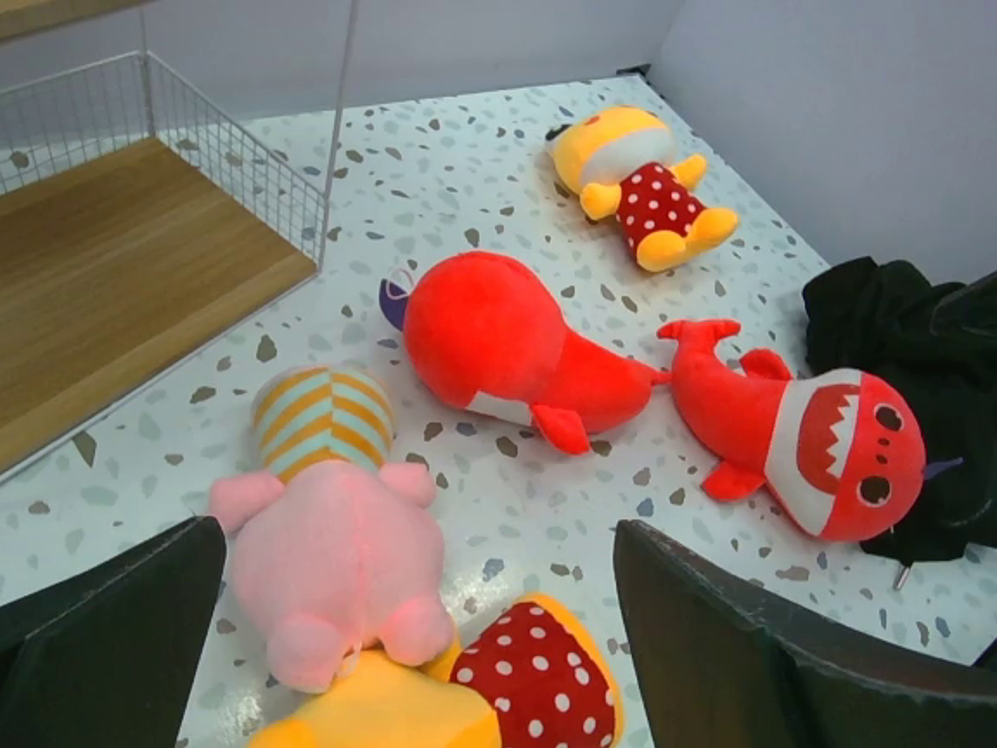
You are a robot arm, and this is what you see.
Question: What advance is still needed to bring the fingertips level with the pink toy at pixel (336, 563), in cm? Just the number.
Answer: 8.6

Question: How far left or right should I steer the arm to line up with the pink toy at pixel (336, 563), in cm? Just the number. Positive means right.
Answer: -4.8

